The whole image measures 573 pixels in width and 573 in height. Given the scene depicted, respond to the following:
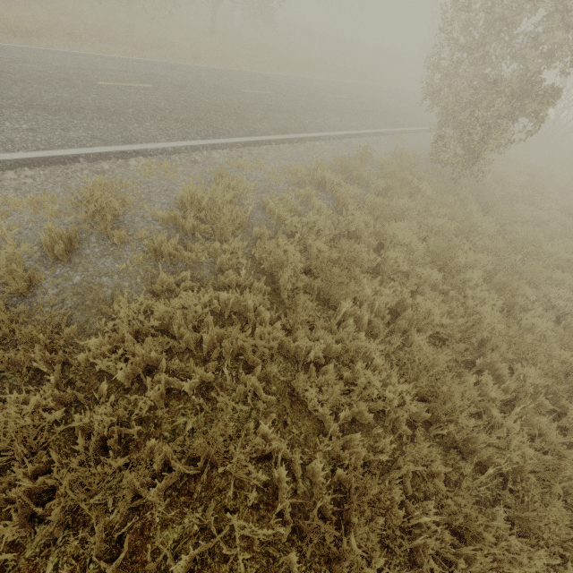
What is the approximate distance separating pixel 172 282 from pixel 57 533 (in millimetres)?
2638

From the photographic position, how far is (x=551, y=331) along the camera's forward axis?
16.3 feet

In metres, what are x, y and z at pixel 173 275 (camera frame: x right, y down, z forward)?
(-1.69, -0.17, 4.28)

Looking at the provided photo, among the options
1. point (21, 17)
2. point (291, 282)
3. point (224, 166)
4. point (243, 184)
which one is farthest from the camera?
point (21, 17)

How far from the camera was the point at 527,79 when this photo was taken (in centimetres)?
742

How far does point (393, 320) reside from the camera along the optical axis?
487 cm

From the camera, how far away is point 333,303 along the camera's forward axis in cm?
464

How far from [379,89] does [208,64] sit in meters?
11.5

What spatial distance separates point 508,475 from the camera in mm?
3447

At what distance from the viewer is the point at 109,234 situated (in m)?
4.25

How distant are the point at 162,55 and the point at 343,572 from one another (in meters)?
17.0

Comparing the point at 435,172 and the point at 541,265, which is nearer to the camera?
the point at 541,265

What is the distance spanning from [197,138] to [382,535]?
820 cm

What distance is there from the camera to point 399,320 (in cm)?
468

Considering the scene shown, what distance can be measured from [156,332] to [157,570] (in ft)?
7.05

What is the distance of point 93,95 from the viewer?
24.0 feet

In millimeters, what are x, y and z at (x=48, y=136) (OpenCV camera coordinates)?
(-4654, -2936, 5609)

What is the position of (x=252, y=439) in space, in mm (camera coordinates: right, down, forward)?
(-336, 1529, 2869)

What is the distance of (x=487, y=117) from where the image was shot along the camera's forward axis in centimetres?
839

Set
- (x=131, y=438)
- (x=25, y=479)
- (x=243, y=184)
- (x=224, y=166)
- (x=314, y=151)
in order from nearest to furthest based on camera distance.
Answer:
1. (x=25, y=479)
2. (x=131, y=438)
3. (x=243, y=184)
4. (x=224, y=166)
5. (x=314, y=151)

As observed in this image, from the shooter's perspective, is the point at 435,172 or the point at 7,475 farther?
the point at 435,172

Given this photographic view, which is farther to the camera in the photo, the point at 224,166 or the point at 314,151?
the point at 314,151

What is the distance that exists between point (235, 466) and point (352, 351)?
1.93 meters
